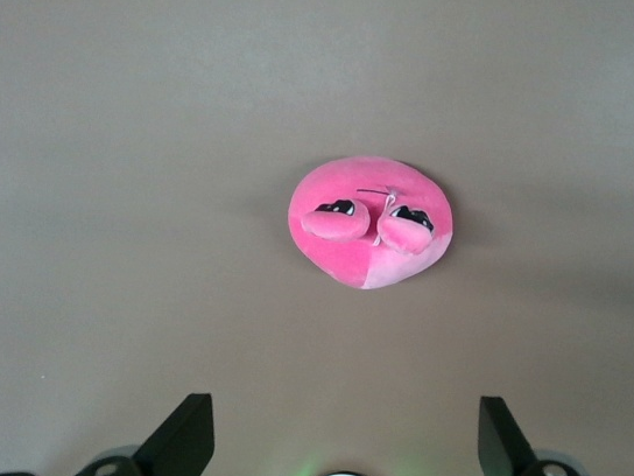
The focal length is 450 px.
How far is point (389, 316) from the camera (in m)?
0.62
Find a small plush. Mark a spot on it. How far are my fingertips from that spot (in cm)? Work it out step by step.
Where the fingertips would meet: at (346, 425), depth ~ 16.4 cm
Small plush: at (370, 219), depth ~ 44.5 cm
Forward = object depth - fingertip depth = 44.5 - 16.4 = 28.1 cm
Right of the fingertips ~ 0.5 cm
Down from the fingertips ~ -9.6 cm
Total distance = sqrt(forward**2 + right**2 + down**2) = sqrt(28.1**2 + 0.5**2 + (-9.6)**2) = 29.7 cm
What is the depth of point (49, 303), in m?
0.68
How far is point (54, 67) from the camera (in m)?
0.57
